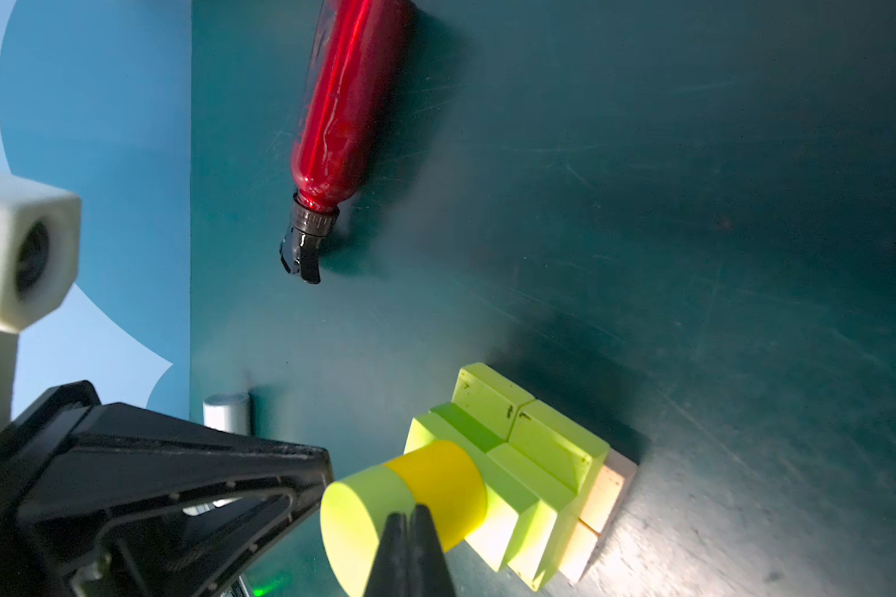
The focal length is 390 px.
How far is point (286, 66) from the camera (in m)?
0.329
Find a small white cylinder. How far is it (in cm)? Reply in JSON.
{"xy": [227, 410], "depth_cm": 41.0}
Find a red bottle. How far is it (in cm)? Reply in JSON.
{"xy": [365, 22], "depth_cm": 19.2}
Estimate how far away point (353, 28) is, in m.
0.193
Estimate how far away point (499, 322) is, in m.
0.186
